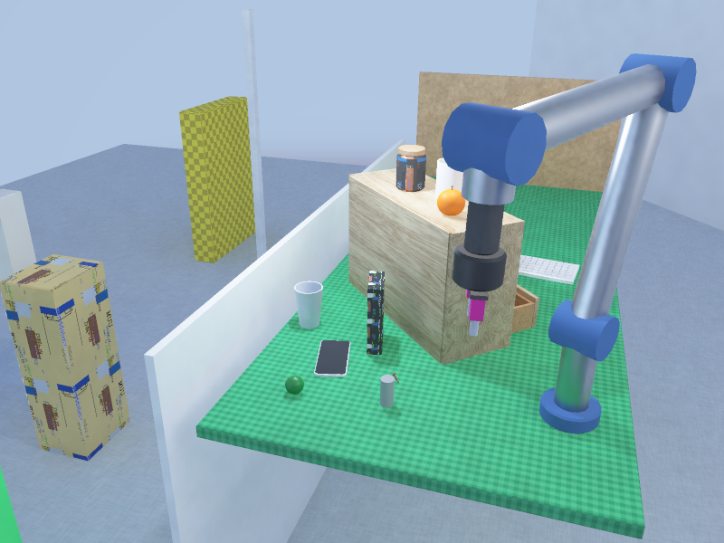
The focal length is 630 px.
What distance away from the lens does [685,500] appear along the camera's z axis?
2229mm

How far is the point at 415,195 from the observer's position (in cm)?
154.6

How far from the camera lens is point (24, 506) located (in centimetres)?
217.7

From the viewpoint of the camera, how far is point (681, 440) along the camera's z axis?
2528 mm

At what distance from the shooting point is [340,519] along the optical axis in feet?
7.016

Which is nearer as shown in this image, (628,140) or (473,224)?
(473,224)

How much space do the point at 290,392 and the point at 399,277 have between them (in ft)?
1.343

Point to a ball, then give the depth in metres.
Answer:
(294, 385), 1.309 metres

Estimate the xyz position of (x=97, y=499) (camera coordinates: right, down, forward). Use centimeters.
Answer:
(-92.4, 79.4, 221.1)

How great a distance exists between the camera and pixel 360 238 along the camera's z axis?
1711 mm

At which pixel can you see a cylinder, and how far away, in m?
(386, 390), 1.276 m

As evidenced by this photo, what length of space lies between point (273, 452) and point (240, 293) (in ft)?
1.408

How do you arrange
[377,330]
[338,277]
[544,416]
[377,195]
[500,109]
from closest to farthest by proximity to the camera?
[500,109]
[544,416]
[377,330]
[377,195]
[338,277]

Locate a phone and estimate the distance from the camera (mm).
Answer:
(332, 358), 1444 mm

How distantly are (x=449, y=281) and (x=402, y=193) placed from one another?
314mm

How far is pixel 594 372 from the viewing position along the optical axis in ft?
3.943

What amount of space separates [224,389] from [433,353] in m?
0.493

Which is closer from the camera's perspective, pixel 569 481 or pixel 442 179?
pixel 569 481

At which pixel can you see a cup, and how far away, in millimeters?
(309,303), 1548 millimeters

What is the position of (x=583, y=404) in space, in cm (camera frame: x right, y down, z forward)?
(42.7, 25.7, 122.2)

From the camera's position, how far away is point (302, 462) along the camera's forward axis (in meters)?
2.093
